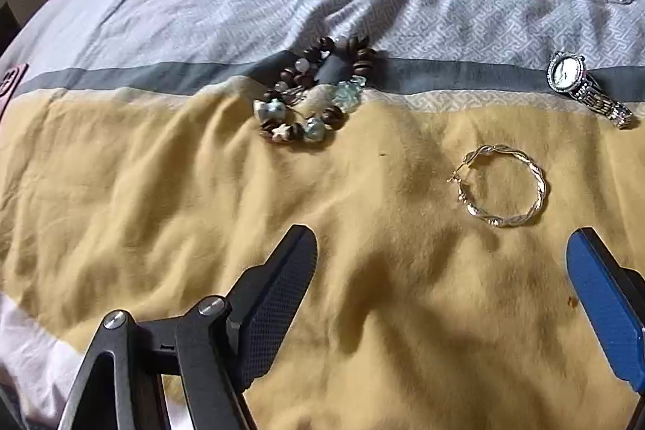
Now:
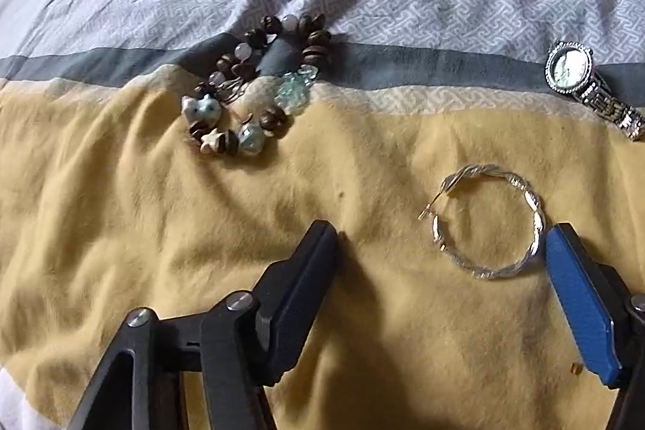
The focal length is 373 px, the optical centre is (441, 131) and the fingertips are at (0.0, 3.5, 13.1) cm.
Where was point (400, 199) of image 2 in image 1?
[433, 169]
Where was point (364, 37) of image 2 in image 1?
[401, 53]
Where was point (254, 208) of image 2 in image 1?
[316, 180]
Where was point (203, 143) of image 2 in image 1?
[274, 134]
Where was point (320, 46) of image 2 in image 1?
[367, 60]
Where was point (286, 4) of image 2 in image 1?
[334, 27]
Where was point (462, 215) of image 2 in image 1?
[480, 180]
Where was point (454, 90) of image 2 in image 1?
[474, 92]
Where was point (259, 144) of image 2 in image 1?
[321, 133]
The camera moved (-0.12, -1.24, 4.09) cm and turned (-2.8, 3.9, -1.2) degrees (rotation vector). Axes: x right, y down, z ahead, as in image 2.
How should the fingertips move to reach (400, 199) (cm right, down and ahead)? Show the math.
Match in image 1: (433, 169)
Lens distortion: small
Without the rotation = (433, 169) rotated by (2.8, -3.9, 1.2) degrees = (407, 150)
Parallax in y = 150 - 199 = -49 px
Pixels from centre = 150 - 131 = 19 px
Depth = (focal length * move down - pixels from centre * move ahead) / parallax = (373 * (-1.24) - 19 * 4.09) / (-49) = (-462.52 - 77.71) / (-49) = -540.23 / (-49) = 11.0 cm
Right of the camera = (x - centre x) * depth / focal length = (400 - 441) * 11.0 / 373 = -1.2 cm
Down from the camera = (y - centre y) * depth / focal length = (199 - 131) * 11.0 / 373 = 2.0 cm
From the fingertips = (right, down, depth) - fingertips = (-1.2, 2.0, 11.0) - (0.0, 3.5, 13.1) = (-1.2, -1.5, -2.1) cm
Between the fingers? no
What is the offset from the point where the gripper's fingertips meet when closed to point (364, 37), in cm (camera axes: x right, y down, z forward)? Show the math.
Match in image 1: (401, 53)
Lens distortion: too large to triangulate
Estimated depth ≈ 16.4 cm
Right of the camera ≈ -3.5 cm
Down from the camera ≈ -4.3 cm
From the fingertips = (right, down, depth) - fingertips = (-3.5, -4.3, 16.4) - (0.0, 3.5, 13.1) = (-3.5, -7.8, 3.3) cm
Between the fingers? no
